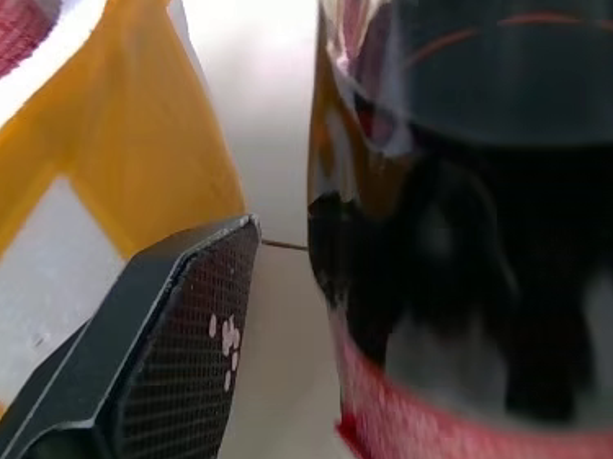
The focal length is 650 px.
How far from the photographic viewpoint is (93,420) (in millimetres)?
59

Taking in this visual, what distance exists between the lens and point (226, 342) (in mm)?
85

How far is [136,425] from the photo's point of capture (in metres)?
0.064

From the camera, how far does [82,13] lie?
0.106m

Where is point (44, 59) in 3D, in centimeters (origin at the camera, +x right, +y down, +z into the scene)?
(-3.9, -2.6, 10.0)

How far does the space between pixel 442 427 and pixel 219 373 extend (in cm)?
3.4

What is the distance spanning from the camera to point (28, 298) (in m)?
0.095

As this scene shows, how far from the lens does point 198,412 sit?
7.7 cm

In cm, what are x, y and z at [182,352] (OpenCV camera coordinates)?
(-1.3, 1.3, 7.3)

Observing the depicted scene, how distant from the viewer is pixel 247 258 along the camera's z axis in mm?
94

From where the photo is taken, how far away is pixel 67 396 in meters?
0.062

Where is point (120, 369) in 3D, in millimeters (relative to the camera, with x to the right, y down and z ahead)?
(-17, 13, 63)

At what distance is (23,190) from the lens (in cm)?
9.3
